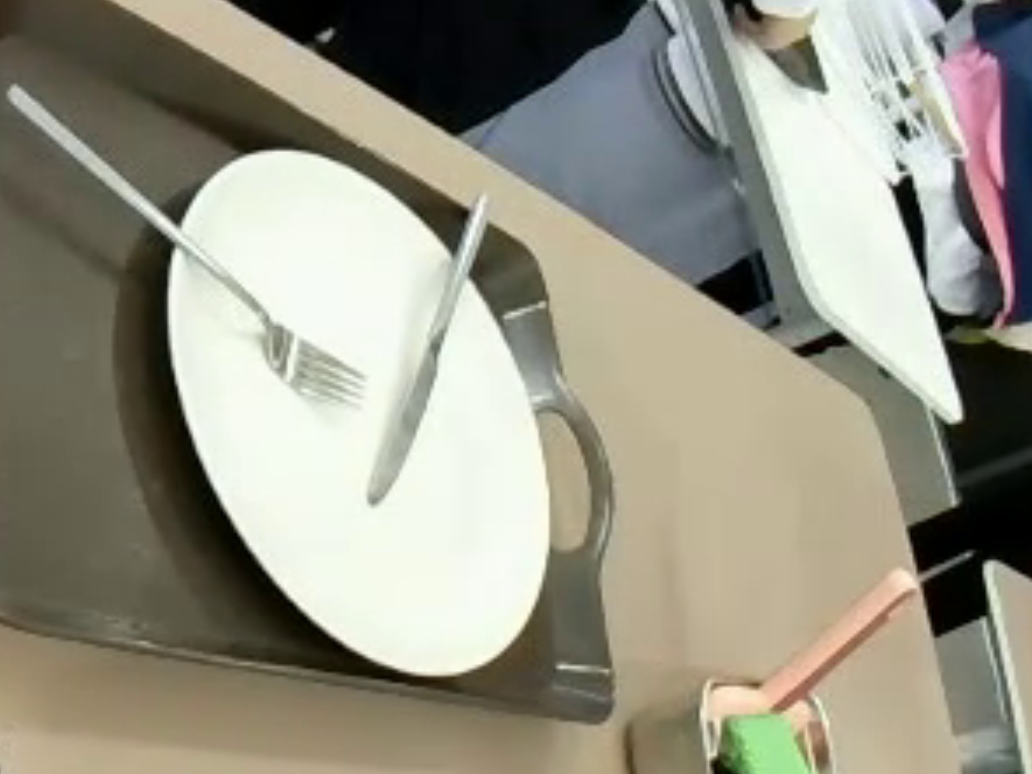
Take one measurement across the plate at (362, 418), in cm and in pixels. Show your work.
Physical span ≈ 25.0 cm
Edge pixels: (221, 173), (496, 653)
Apparent span = √((496 - 221)² + (653 - 173)²) = 553 px
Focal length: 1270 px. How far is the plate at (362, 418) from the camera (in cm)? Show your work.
Distance = focal length · physical span / apparent span = 1270 · 25.0 / 553 = 57.4 cm
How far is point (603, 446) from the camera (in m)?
0.781
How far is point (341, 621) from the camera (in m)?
0.510
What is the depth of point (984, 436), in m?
4.286
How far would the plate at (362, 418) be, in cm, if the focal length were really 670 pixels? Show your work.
Distance = focal length · physical span / apparent span = 670 · 25.0 / 553 = 30.3 cm
